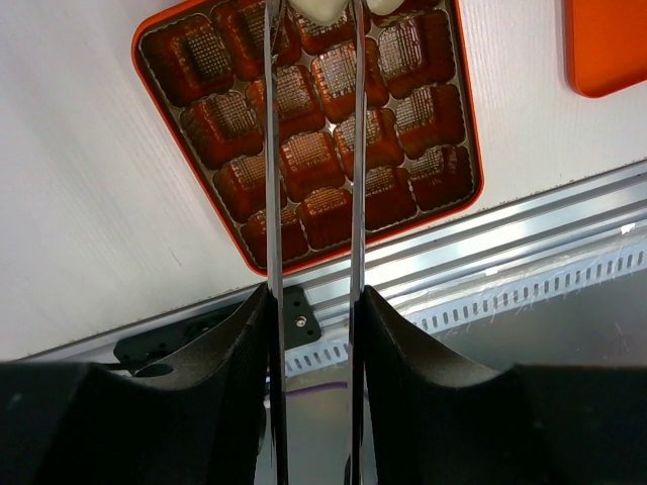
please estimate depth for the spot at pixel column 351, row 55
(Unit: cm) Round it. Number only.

27

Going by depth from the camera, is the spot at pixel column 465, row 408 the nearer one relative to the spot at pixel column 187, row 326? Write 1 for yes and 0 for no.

1

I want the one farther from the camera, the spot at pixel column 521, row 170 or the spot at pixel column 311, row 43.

spot at pixel column 521, row 170

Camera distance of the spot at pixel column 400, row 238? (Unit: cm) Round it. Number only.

37

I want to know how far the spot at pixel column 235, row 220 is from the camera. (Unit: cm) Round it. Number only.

28

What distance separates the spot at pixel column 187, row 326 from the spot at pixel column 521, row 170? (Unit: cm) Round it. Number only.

34

